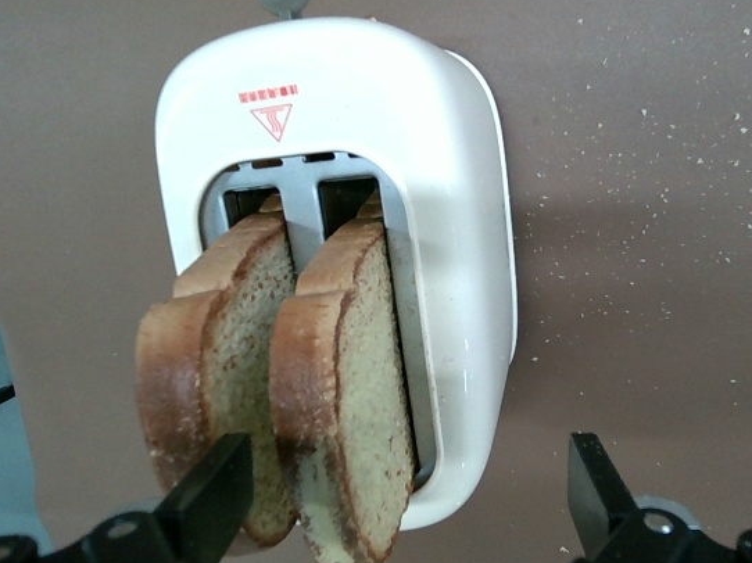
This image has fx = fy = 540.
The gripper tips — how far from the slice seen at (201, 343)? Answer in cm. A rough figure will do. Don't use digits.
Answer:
Seven centimetres
